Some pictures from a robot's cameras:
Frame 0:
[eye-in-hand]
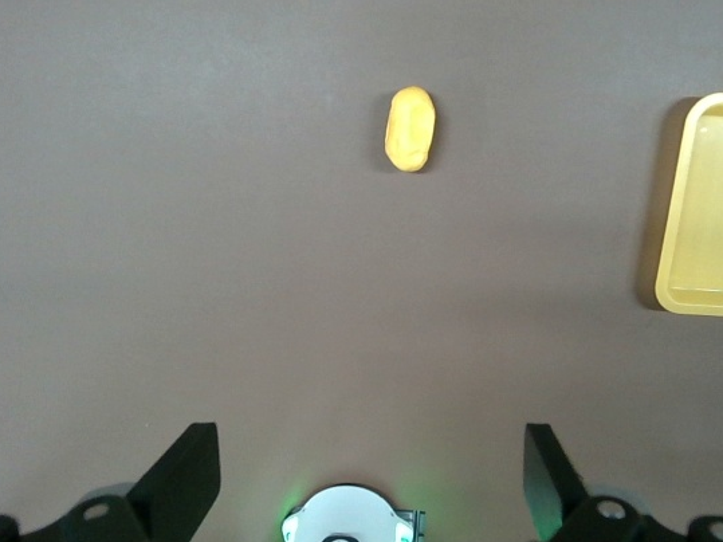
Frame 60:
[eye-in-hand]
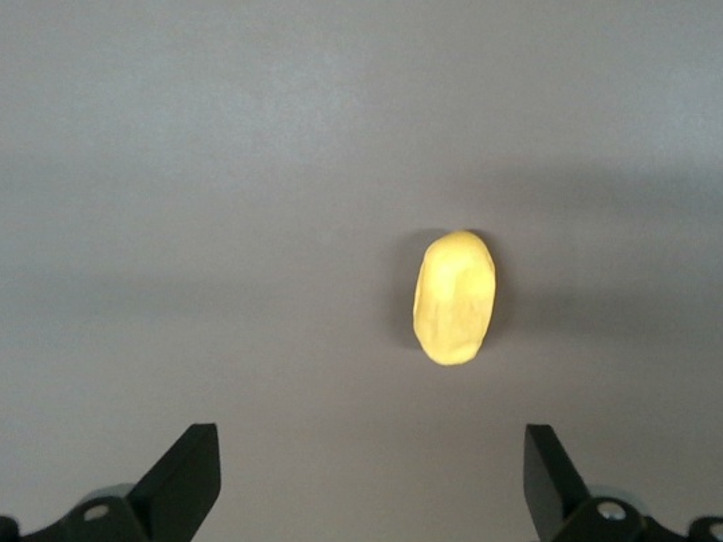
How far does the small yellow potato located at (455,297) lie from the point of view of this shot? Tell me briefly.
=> Somewhere near 12.8 in.
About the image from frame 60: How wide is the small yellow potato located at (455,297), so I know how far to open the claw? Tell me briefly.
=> roughly 2.0 in
